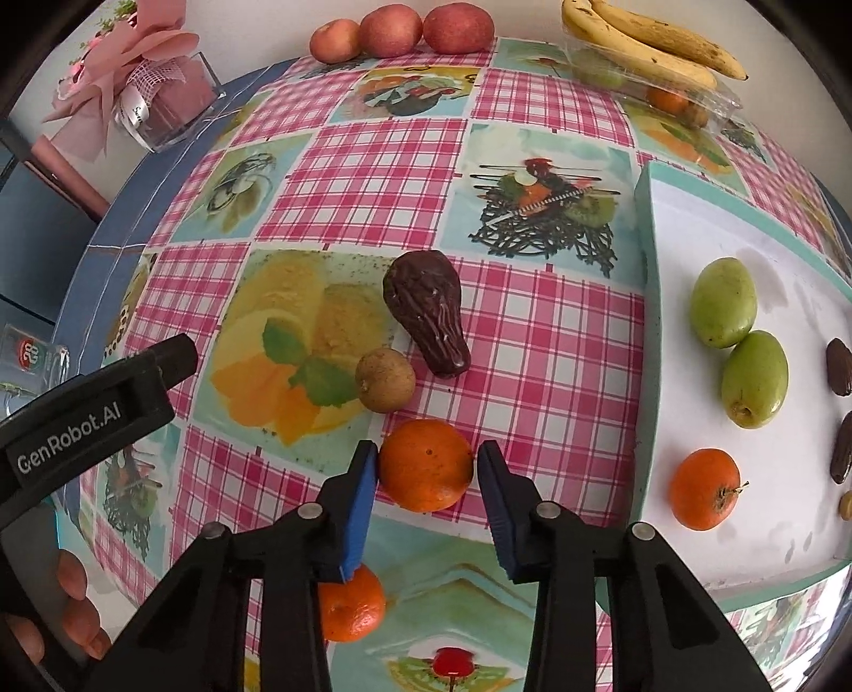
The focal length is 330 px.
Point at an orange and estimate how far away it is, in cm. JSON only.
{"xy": [426, 464], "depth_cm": 10.6}
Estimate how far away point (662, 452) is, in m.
0.114
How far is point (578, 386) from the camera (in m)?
0.131
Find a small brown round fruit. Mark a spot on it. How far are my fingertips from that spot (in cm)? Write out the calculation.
Where the fingertips would meet: pixel (427, 455), depth ≈ 12.9 cm
Small brown round fruit: pixel (385, 379), depth ≈ 12.3 cm
Ahead = object depth - fingertip depth = 12.3 - 12.9 = -0.6 cm
Right of the fingertips ≈ -1.6 cm
Down from the fingertips ≈ -3.1 cm
Straight-line distance = sqrt(ahead^2 + right^2 + down^2) = sqrt((-0.6)^2 + (-1.6)^2 + (-3.1)^2) = 3.5 cm
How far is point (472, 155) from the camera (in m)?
0.174
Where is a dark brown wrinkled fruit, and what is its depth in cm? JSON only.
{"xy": [426, 314], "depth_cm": 12.2}
